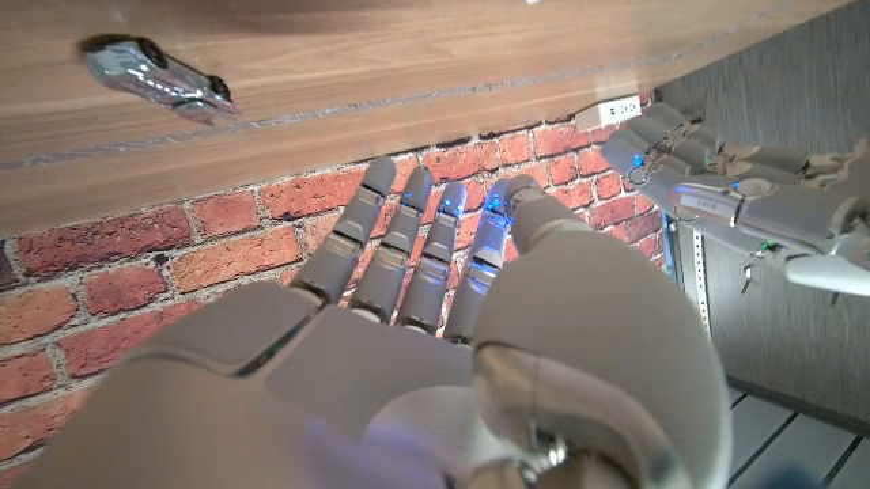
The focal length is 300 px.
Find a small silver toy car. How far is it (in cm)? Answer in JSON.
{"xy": [155, 78], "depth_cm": 15.1}
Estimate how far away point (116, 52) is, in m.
0.137
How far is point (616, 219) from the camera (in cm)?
84.6
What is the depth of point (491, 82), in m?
0.344
